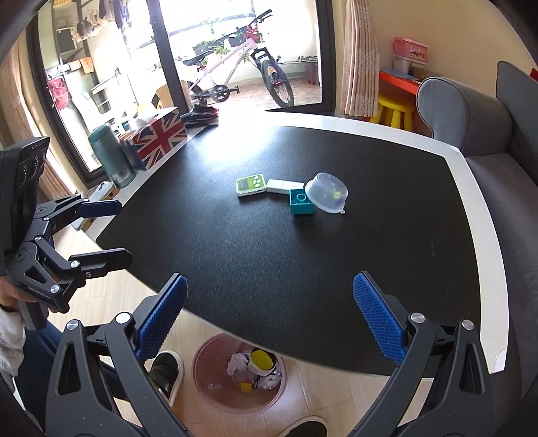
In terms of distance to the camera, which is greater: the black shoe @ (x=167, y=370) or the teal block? The black shoe.
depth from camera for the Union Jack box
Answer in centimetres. About 43 cm.
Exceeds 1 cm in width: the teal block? Yes.
